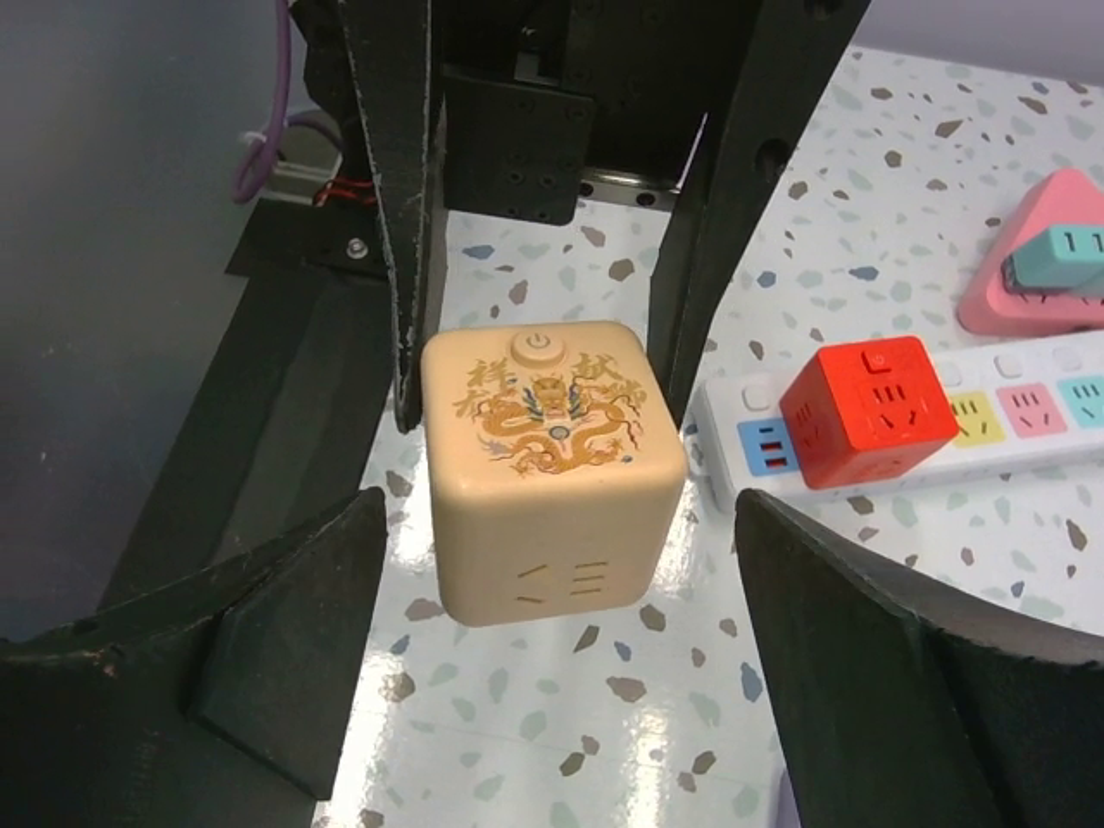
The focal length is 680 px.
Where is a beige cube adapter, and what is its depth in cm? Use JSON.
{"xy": [558, 461], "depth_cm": 14.1}
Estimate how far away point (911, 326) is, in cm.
46.5
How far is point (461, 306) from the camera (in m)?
0.45
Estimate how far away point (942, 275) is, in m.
0.49
